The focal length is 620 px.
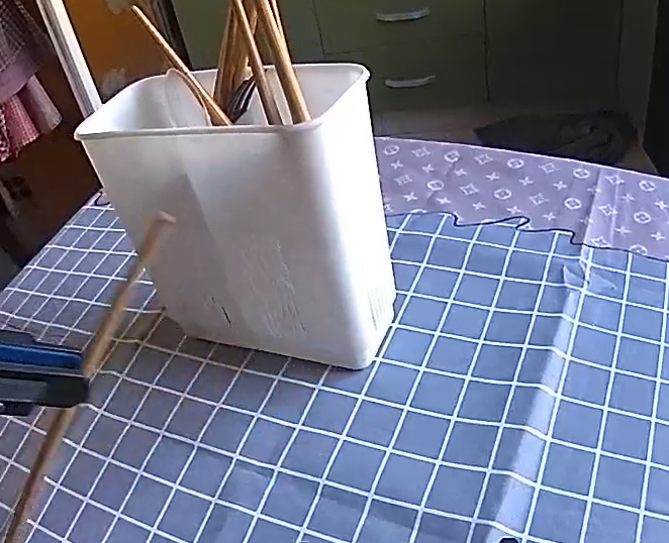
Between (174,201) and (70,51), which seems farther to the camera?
(70,51)

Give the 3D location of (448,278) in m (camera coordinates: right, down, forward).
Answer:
(0.071, 0.003, 0.389)

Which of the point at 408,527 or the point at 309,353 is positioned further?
the point at 309,353

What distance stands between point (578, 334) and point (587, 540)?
0.414 feet

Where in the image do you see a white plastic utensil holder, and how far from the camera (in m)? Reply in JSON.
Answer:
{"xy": [262, 213], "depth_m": 0.280}

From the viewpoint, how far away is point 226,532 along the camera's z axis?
28.4cm

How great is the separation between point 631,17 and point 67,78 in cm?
142.8

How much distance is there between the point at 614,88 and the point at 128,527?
190.4 centimetres

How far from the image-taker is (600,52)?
5.529 feet

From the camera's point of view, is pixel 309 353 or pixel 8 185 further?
pixel 8 185

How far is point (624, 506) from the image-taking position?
251mm

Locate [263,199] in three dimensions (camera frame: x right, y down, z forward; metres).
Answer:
(-0.031, -0.032, 0.273)

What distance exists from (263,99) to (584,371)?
218mm

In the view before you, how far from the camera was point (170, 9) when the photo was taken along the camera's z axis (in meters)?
1.736

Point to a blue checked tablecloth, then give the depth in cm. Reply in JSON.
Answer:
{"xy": [605, 395], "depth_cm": 30.0}

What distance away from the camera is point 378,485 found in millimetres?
287

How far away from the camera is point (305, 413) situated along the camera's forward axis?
1.083 ft

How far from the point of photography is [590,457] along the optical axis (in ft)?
0.899

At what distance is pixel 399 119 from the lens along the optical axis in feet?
6.323
